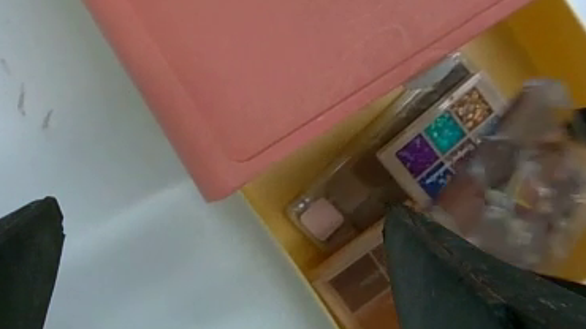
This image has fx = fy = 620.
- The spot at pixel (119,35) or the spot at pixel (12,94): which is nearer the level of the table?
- The spot at pixel (12,94)
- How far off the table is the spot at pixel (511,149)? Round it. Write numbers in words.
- Twelve centimetres
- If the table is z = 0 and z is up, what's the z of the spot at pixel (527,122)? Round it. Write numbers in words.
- Twelve centimetres
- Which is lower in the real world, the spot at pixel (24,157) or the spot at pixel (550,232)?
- The spot at pixel (24,157)
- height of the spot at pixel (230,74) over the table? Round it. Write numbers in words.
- Fourteen centimetres
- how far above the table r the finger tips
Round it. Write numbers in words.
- Twenty centimetres
